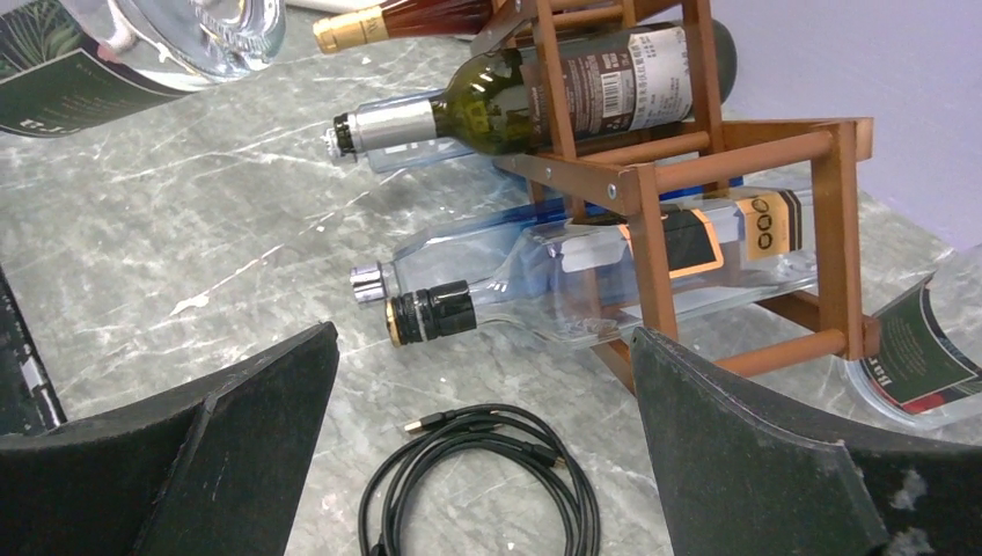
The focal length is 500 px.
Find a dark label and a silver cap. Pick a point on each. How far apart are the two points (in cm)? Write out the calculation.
Dark label: at (922, 373), depth ≈ 33.8 cm
Silver cap: at (366, 275), depth ≈ 37.0 cm
Gap in the image plane ≈ 39.1 cm
Depth gap = 37.0 - 33.8 = 3.2 cm
Distance = √(gap in the image plane² + depth gap²) = √(39.1² + 3.2²) = 39.2 cm
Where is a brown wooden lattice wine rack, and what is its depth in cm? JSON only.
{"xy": [601, 170], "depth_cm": 24.3}
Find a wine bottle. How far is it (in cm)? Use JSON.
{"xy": [625, 66], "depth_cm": 34.6}
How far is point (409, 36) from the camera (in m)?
0.453
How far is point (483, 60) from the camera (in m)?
0.360
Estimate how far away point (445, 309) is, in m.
0.276
